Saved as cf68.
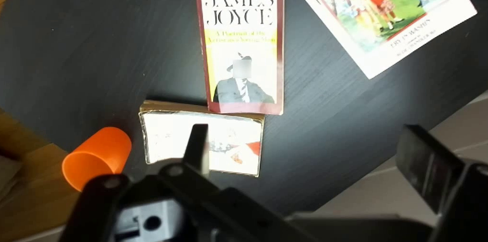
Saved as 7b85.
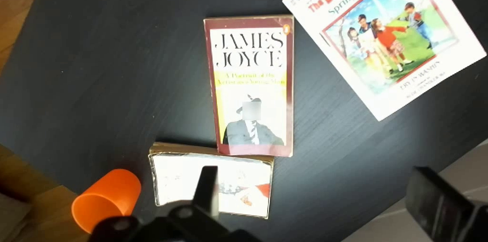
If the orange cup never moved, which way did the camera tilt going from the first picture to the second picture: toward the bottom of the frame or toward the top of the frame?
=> toward the top of the frame
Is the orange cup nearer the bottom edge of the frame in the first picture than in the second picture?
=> no
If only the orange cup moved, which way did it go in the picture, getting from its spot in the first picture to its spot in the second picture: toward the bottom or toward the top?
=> toward the bottom
